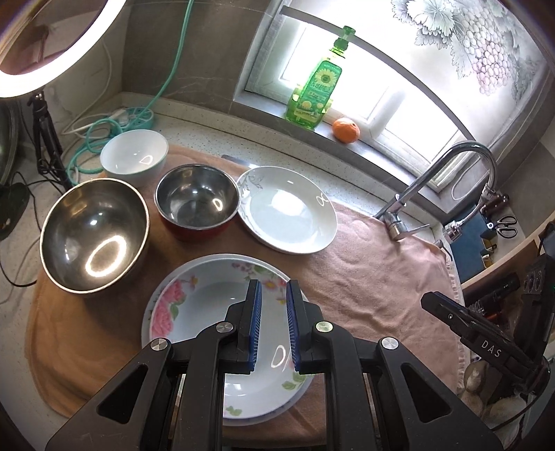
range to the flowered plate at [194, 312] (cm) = 21
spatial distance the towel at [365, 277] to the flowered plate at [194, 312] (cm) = 28
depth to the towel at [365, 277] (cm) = 35
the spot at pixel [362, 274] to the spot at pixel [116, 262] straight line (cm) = 37
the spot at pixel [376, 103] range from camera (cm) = 52
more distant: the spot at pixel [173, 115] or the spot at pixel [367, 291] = spot at pixel [173, 115]
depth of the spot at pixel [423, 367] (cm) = 5
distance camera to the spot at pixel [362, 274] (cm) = 35
